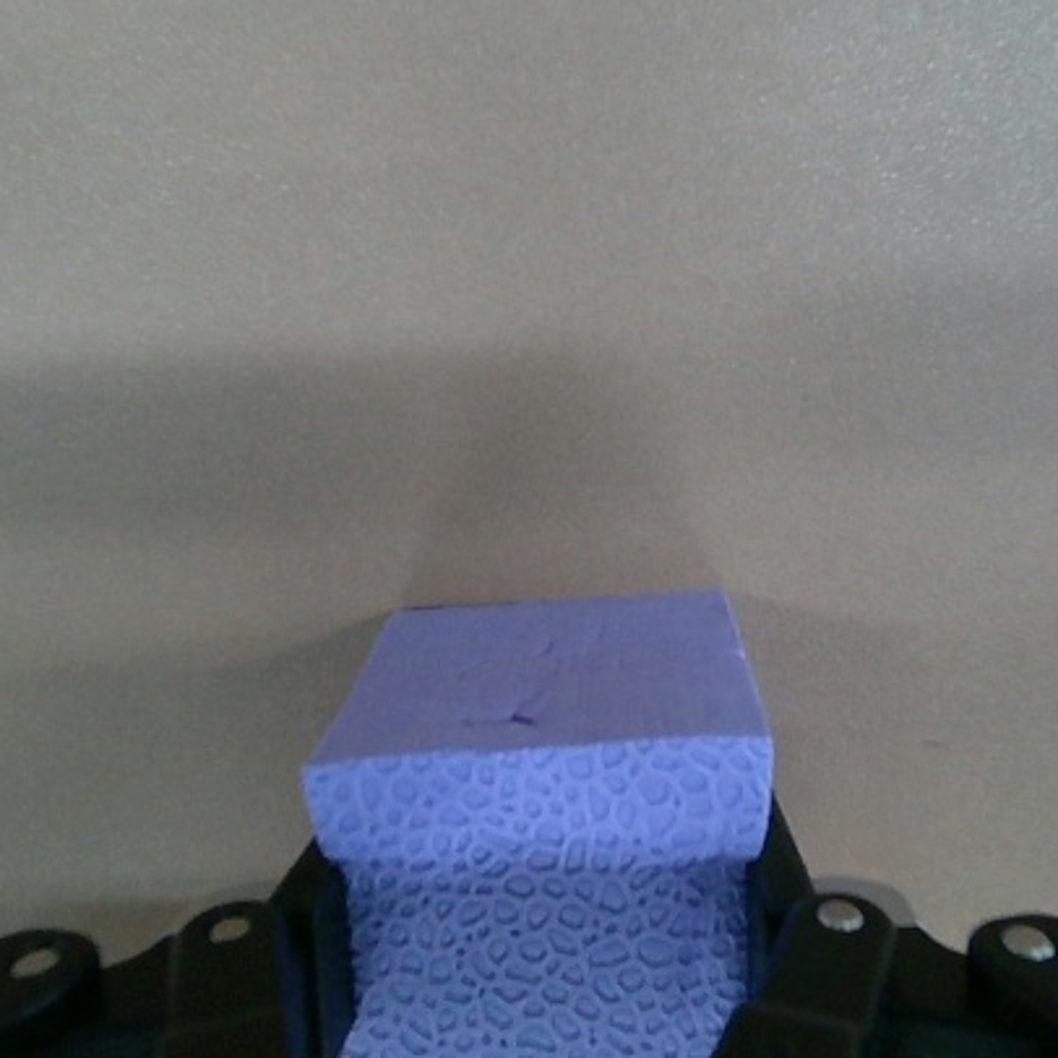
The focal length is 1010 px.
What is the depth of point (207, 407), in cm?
17.4
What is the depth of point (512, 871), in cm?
12.8
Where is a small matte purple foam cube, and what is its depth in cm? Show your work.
Position in the image: (535, 783)
Opposite edges: (328, 855), (765, 828)
Apparent span = √((765 − 328)² + (855 − 828)²) = 438 px
Physical span ≈ 5.7 cm
Distance = focal length × physical span / apparent span = 1010 × 5.7 / 438 = 13.1 cm
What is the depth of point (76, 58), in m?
0.164
